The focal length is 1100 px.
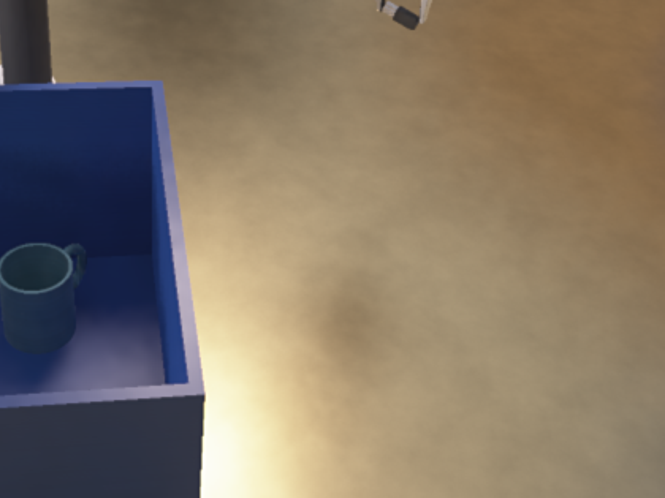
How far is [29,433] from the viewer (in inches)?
29.80

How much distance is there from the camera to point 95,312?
3.648 feet

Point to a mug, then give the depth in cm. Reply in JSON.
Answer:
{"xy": [43, 310], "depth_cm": 102.6}

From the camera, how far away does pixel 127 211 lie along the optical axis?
1.139m

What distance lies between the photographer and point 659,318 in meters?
1.201
